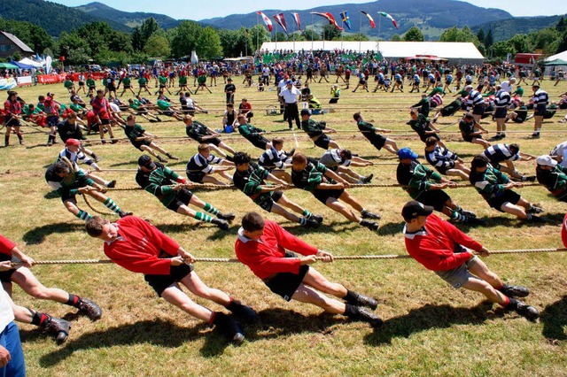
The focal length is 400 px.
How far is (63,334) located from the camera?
16.1 ft

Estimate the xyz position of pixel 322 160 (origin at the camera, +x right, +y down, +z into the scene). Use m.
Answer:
(0.90, -0.63, 9.13)

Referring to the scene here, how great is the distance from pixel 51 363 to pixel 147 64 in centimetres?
8286

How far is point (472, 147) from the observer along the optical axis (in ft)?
44.1

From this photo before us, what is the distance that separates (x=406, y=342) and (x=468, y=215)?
152 inches

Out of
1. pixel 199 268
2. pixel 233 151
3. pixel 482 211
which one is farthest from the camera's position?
pixel 233 151

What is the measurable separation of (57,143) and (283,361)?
14.7m

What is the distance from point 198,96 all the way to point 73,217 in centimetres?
2040

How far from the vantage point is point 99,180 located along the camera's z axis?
9.12 meters

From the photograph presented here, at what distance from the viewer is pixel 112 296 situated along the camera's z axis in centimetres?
581

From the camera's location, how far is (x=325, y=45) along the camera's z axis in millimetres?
77438

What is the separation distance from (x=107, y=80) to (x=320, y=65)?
2163 cm

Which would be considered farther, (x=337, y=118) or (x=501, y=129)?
(x=337, y=118)

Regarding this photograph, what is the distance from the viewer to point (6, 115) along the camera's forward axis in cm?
1562

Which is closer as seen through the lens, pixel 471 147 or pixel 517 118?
pixel 471 147

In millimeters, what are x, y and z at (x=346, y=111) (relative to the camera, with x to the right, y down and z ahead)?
(3205, -3877, 20344)

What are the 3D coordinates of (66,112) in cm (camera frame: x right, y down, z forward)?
(-821, -286, 1517)

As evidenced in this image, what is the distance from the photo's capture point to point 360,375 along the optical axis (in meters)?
4.21

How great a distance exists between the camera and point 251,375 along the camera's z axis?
4285 millimetres

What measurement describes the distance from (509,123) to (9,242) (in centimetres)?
1826

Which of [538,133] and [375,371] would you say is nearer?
[375,371]

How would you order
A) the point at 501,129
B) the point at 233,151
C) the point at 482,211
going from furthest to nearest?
the point at 501,129, the point at 233,151, the point at 482,211

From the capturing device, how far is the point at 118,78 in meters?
38.4
